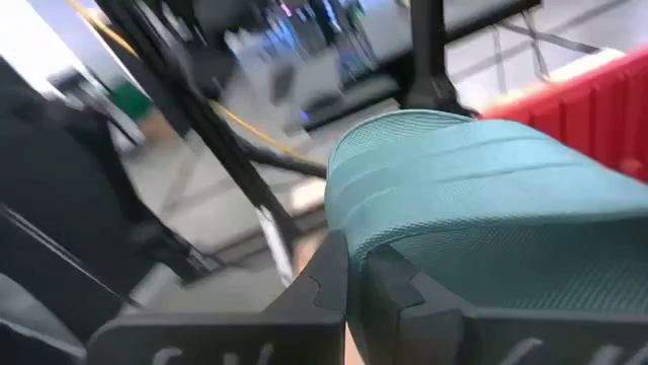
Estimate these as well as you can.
The spot at [336, 170] is it farther from camera than the spot at [399, 292]? Return a boolean. -> True
Please tell me the depth of the spot at [361, 295] as seen from the camera. (in m) Digits only. -> 0.090
the depth at the spot at [365, 301]? (in m) Digits only. -> 0.087
what depth is the spot at [579, 103] at
(in m) Digits only. -> 0.356
Say the depth of the spot at [394, 230]. (in m) Digits only. -> 0.088
What distance separates the spot at [301, 221] from the camera? (in m) Digits only. -> 0.700
